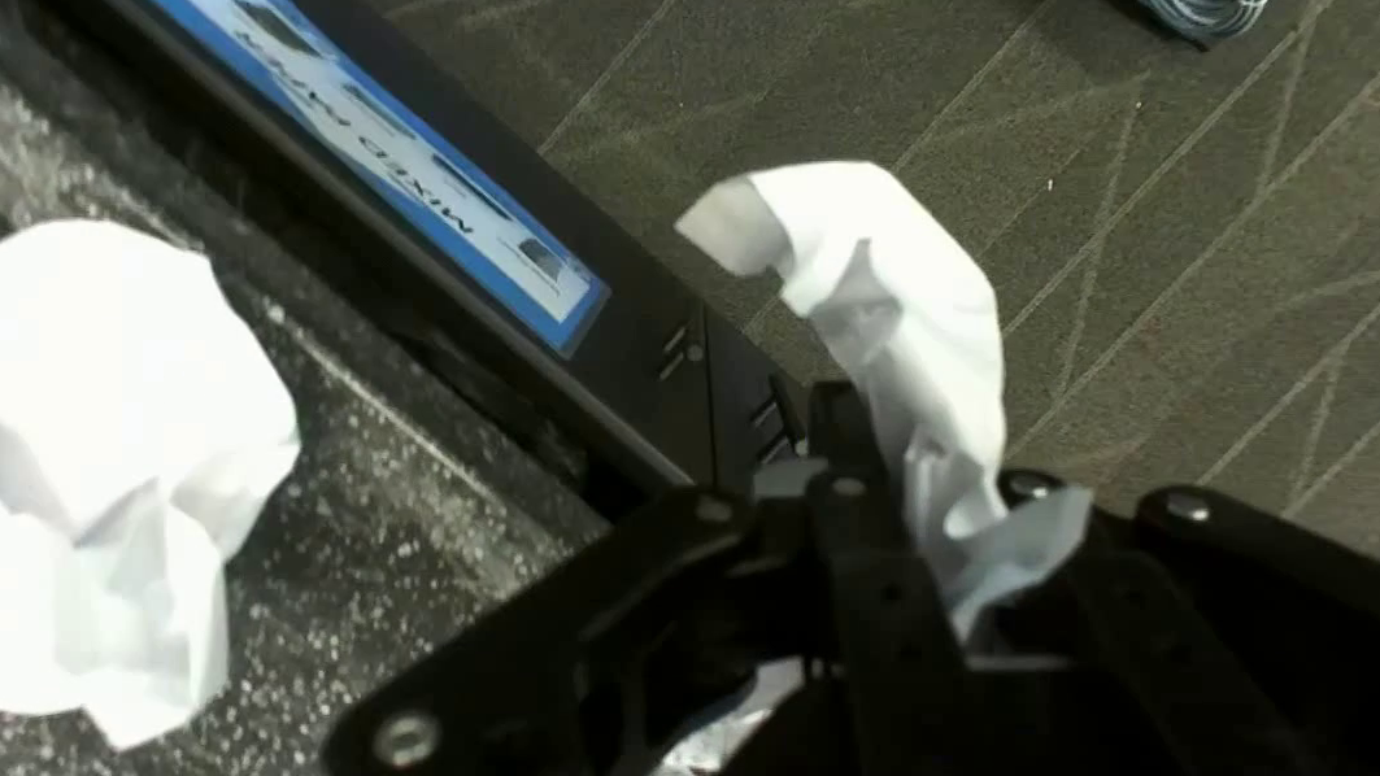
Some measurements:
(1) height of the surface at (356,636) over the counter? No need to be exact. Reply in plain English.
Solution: It's 0 centimeters up.
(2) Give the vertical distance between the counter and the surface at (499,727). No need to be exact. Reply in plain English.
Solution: It's 15 centimeters up.
